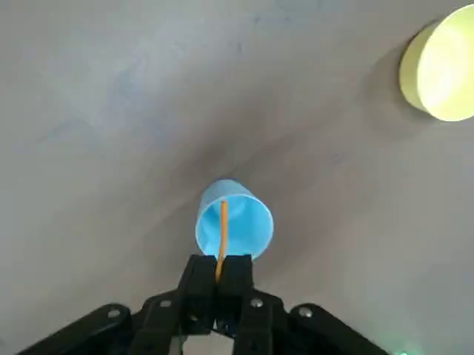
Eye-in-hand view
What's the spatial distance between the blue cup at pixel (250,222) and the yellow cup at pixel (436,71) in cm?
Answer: 29.7
